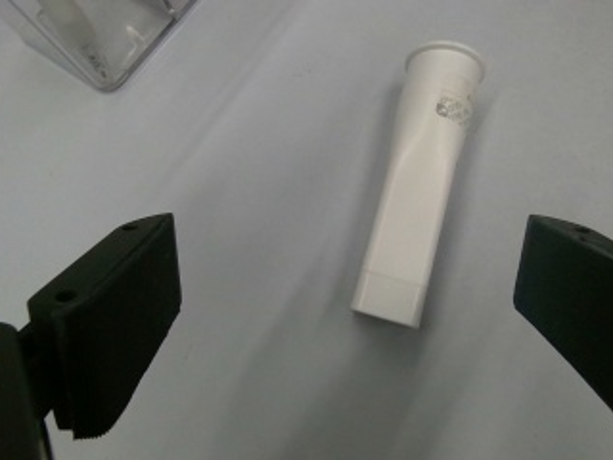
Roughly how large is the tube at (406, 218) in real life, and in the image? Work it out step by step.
Actual size ~ 9.4 cm
Opposite edges: (381, 317), (451, 42)
Size in the image = sqrt((451 - 381)**2 + (317 - 42)**2) = 284 px
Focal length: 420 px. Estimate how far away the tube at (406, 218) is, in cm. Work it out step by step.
Distance from the camera = focal length * actual size / size in the image = 420 * 9.4 / 284 = 13.9 cm
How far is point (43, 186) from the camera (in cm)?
16.0
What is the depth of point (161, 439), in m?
0.13
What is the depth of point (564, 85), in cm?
15.5
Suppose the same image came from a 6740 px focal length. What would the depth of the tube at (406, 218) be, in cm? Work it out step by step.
Distance from the camera = focal length * actual size / size in the image = 6740 * 9.4 / 284 = 223.1 cm
